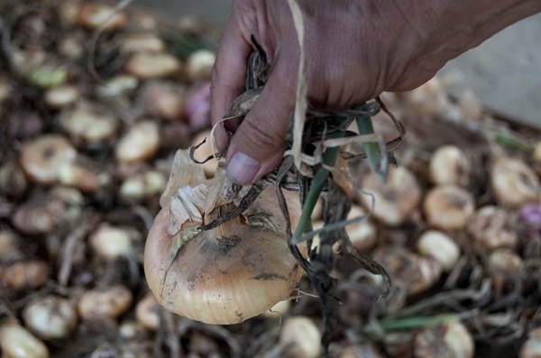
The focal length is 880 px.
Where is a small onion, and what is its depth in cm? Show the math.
Position in the image: (49, 211)
Opposite edges: (14, 224), (83, 197)
Size in pixels = sqrt((83 - 14)^2 + (224 - 197)^2) = 74 px
Actual size ≈ 5.5 cm
Depth = focal length * actual size / size in pixels = 880 * 5.5 / 74 = 65.4 cm
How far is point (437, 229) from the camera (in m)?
0.686
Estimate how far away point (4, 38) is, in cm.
74.4
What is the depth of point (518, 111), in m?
0.860
